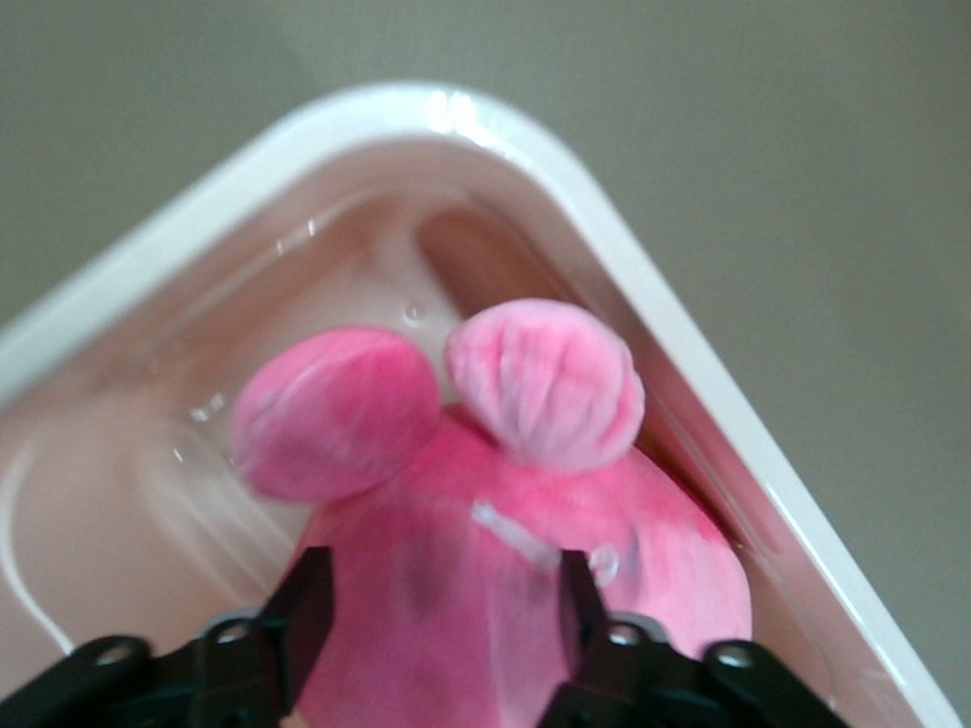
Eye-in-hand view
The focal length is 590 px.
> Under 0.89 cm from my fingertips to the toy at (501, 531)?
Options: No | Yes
No
